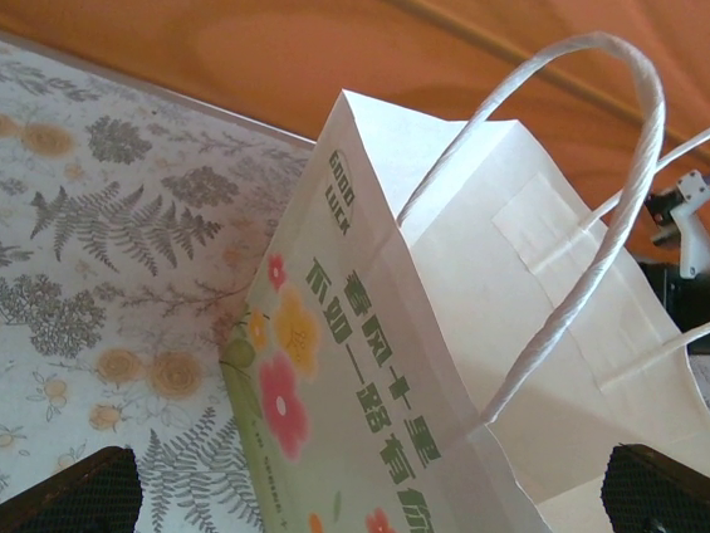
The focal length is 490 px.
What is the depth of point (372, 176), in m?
0.19
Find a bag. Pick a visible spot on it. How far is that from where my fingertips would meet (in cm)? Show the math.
Where the fingertips would meet: at (371, 469), depth ~ 9.6 cm
Bag: at (371, 367), depth ~ 20.6 cm
Ahead = object depth - fingertip depth = 20.6 - 9.6 = 11.0 cm
Right of the fingertips ~ 0.2 cm
Down from the fingertips ~ -0.5 cm
Distance = sqrt(ahead**2 + right**2 + down**2) = sqrt(11.0**2 + 0.2**2 + (-0.5)**2) = 11.0 cm
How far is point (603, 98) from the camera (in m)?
0.62
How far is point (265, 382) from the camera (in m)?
0.32
